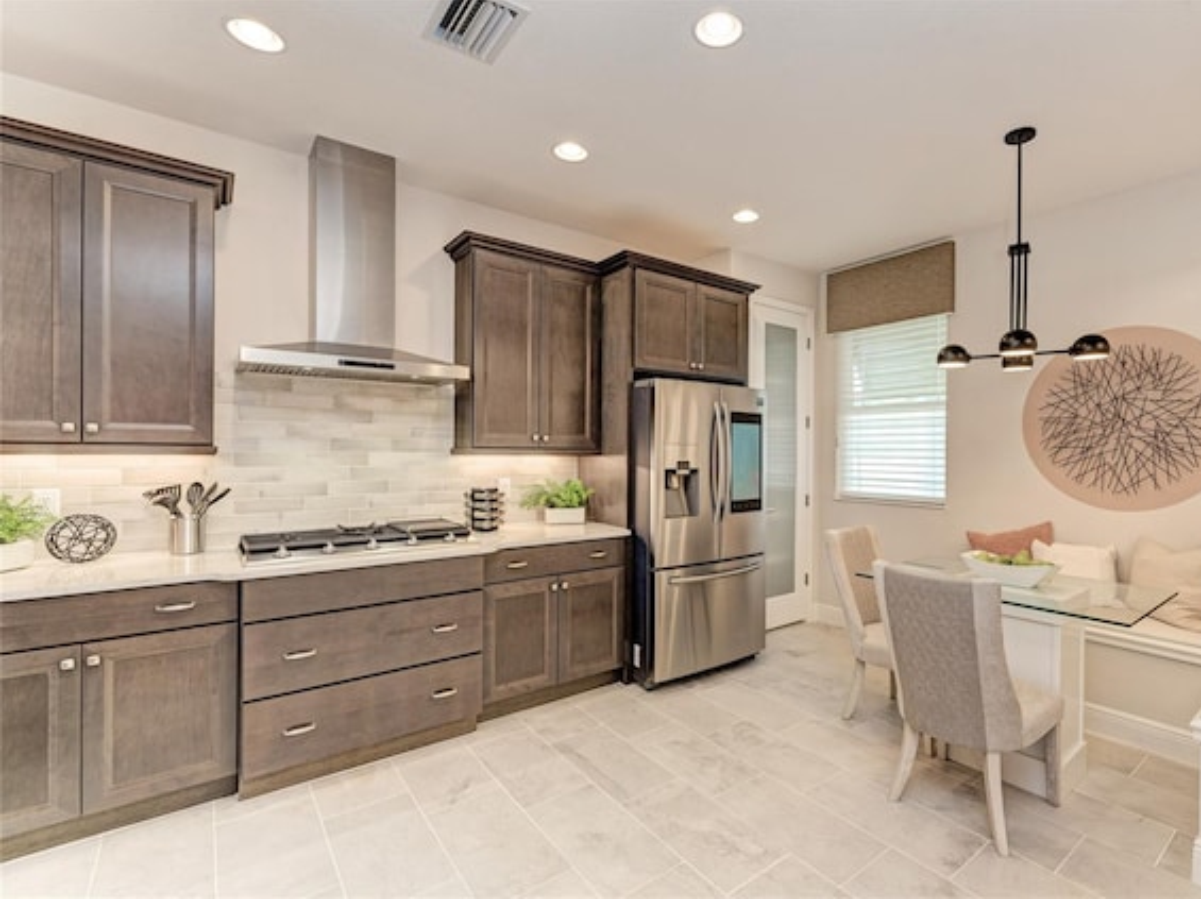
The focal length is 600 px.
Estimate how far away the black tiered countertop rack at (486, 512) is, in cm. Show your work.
Edges: (484, 487), (484, 533)
True size ≈ 26.7 cm
Size in the image = 533 − 487 = 46 px
Depth = focal length × true size / size in the image = 600 × 26.7 / 46 = 348.3 cm
